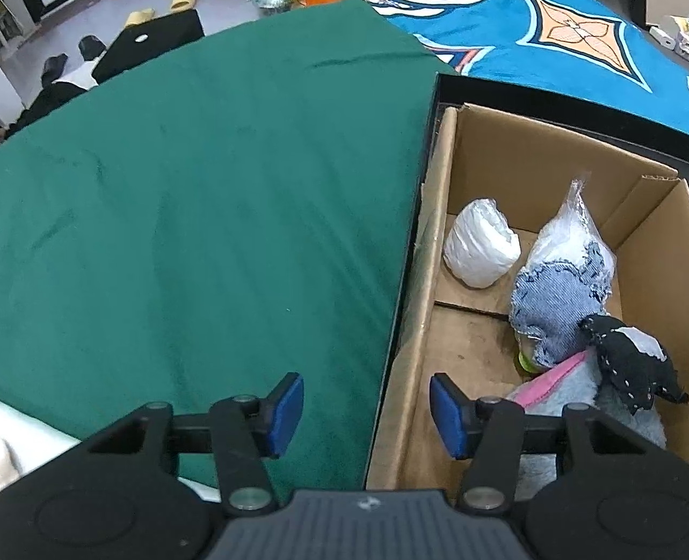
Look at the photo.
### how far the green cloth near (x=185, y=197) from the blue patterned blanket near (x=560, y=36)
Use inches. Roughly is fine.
Approximately 18in

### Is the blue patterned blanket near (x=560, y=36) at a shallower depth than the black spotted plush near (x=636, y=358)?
Nope

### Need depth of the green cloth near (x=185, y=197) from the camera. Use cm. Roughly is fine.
Approximately 29cm

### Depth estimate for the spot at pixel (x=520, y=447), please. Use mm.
Approximately 71mm

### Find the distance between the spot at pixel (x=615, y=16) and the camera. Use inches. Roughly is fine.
Approximately 15in

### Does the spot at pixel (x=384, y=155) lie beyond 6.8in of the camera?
Yep

